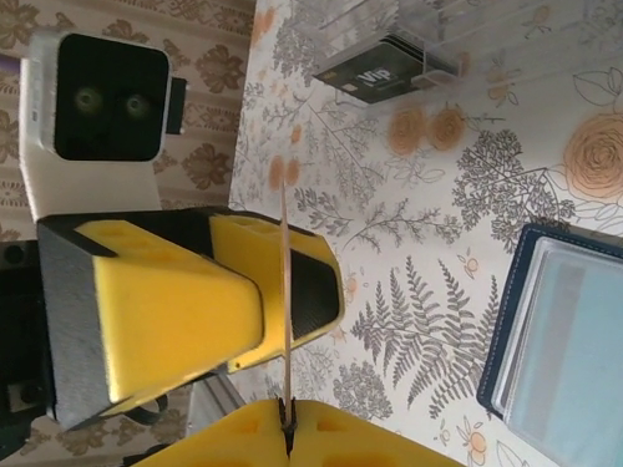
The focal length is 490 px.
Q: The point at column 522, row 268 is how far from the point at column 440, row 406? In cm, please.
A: About 10.6 centimetres.
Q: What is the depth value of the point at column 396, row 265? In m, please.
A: About 0.350 metres.
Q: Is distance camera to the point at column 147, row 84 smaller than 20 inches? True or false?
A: True.
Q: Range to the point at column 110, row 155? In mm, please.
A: About 171 millimetres.
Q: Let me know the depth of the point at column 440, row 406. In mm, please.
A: About 304 millimetres.
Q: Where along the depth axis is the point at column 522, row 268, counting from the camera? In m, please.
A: About 0.255 metres.
